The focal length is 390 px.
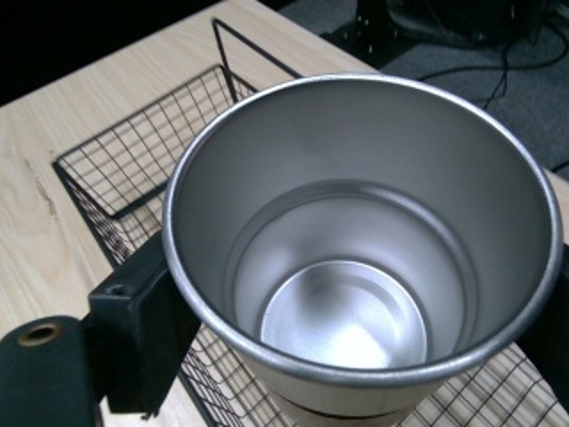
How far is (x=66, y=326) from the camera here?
0.06 meters

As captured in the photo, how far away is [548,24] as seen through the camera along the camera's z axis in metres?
1.43

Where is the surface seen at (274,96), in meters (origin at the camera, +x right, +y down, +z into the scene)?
(-0.002, -0.026, 0.087)

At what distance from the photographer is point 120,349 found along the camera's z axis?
0.07 metres

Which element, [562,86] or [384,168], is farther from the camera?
[562,86]

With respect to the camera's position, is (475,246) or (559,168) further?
(559,168)

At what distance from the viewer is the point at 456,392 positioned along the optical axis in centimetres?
22.4

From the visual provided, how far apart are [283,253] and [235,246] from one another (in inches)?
0.79

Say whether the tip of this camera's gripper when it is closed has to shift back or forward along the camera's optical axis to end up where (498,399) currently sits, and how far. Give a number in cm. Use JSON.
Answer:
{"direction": "forward", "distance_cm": 10.8}

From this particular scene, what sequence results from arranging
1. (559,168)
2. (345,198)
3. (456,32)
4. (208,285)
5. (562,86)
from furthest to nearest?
(456,32) → (562,86) → (559,168) → (345,198) → (208,285)

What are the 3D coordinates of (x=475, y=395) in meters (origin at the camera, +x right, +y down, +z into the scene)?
(0.114, 0.109, 0.222)

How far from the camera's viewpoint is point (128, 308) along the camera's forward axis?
62mm

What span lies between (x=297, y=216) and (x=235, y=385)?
0.18 m

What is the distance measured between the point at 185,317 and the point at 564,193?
1.055ft

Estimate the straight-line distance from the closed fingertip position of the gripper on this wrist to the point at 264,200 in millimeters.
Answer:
26

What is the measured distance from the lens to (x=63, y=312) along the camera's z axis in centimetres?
30.0

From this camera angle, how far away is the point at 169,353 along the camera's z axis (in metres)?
0.07

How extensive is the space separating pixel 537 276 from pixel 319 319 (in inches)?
2.56

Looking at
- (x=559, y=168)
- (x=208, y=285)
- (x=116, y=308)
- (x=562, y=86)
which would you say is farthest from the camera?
(x=562, y=86)

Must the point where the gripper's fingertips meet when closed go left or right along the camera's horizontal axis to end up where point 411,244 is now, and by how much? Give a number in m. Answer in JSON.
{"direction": "right", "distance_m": 0.019}

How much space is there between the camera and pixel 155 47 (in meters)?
0.49

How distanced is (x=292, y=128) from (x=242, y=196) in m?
0.02

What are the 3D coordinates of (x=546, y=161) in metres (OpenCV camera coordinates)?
(0.771, -0.154, 1.079)

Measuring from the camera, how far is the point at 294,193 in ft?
0.34

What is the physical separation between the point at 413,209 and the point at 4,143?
46.6cm

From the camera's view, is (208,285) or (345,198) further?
(345,198)

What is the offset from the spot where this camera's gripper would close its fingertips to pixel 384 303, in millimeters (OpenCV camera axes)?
(14, 21, 4)
